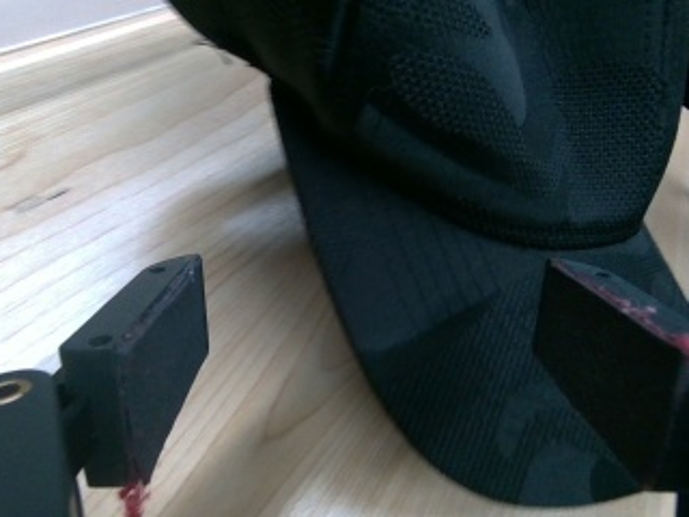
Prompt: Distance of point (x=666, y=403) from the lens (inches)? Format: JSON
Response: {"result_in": 2.6}

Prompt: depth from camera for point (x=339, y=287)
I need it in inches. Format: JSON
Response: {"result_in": 6.2}

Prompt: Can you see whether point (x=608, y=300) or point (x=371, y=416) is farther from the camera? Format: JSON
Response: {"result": "point (x=371, y=416)"}

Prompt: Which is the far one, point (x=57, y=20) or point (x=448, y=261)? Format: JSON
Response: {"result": "point (x=57, y=20)"}

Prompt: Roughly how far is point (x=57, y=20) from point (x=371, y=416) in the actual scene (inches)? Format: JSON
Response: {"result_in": 8.0}

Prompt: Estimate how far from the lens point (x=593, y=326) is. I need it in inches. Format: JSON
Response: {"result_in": 3.2}

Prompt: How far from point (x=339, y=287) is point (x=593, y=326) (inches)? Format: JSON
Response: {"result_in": 3.5}

